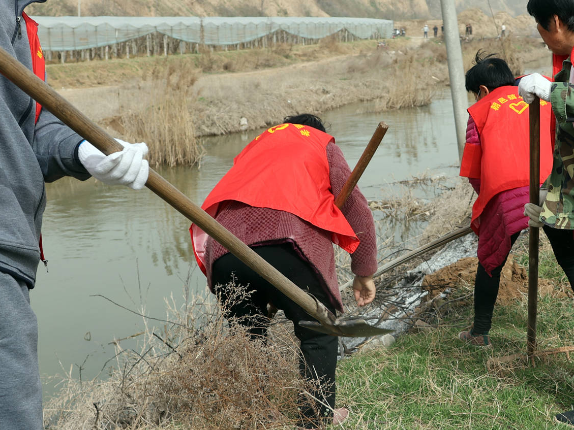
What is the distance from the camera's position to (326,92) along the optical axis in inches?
859

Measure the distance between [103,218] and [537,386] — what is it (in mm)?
7652

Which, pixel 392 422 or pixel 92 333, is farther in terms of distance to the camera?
pixel 92 333

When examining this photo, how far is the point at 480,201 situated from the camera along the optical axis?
4050mm

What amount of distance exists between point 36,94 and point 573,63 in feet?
6.94

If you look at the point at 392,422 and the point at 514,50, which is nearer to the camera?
the point at 392,422

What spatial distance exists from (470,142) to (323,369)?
5.40 feet

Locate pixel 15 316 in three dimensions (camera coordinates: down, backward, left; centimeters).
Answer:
(24, -169, 63)

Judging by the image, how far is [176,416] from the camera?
11.5ft

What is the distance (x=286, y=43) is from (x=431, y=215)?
1358 inches

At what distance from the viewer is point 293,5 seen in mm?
70878

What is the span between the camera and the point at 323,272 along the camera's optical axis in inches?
125

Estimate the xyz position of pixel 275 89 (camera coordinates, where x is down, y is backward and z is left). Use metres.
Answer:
(-3.55, -20.20, 0.32)

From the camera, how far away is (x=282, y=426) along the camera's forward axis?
2.87m

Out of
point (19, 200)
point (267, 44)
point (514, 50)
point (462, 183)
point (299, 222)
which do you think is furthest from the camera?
point (267, 44)

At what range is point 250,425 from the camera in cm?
278

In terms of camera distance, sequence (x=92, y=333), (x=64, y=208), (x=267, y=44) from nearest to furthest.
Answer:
(x=92, y=333)
(x=64, y=208)
(x=267, y=44)

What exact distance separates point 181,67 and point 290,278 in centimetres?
1176

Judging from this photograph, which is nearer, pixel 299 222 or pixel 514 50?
pixel 299 222

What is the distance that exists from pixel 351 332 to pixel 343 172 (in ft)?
2.63

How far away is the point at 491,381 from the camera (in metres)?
3.52

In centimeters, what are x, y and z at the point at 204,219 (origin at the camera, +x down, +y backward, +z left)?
(1, -224, 26)

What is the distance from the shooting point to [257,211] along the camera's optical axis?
3.11 meters
